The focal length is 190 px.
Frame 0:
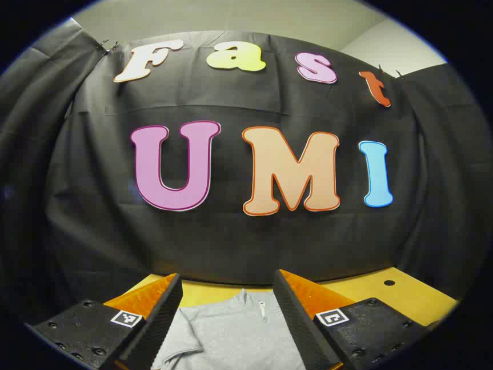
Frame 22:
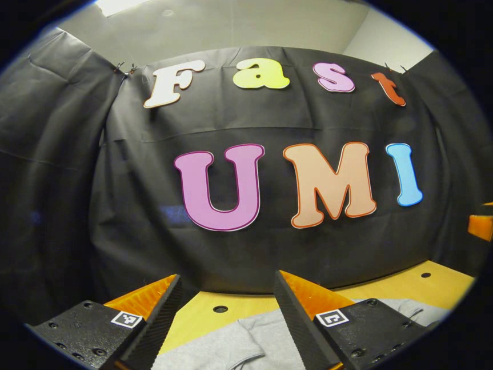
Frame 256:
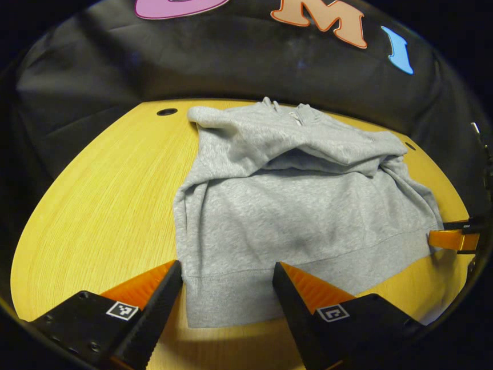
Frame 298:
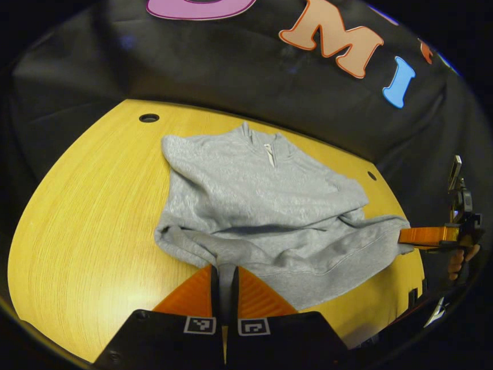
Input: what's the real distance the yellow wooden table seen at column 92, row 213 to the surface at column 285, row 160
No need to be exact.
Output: 16in.
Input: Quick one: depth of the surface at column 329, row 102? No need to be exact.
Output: 19in.
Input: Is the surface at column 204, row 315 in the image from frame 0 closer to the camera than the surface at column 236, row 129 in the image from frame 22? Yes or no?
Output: Yes.
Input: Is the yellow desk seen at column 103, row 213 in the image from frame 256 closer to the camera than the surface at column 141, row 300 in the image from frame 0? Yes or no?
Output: No.
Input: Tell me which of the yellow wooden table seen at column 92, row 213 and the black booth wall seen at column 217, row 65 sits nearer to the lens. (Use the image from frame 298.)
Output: The yellow wooden table.
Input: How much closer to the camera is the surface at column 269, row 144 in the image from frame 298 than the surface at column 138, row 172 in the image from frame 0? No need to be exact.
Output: 3in.
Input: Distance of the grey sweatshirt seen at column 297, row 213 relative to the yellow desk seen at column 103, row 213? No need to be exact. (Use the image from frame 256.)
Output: 9in.
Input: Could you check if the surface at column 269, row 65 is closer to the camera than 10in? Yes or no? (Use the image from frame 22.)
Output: No.
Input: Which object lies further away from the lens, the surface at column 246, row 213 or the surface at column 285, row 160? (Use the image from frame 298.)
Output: The surface at column 285, row 160.
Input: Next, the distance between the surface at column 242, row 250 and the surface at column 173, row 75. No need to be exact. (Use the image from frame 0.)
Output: 31in.
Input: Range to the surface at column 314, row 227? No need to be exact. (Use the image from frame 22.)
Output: 23in.
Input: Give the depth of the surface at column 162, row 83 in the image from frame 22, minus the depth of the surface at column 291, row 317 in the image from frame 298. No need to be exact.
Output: 25in.
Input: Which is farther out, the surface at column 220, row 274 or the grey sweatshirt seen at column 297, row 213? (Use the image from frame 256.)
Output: The grey sweatshirt seen at column 297, row 213.
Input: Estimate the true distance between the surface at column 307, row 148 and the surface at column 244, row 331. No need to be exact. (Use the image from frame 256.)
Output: 8in.
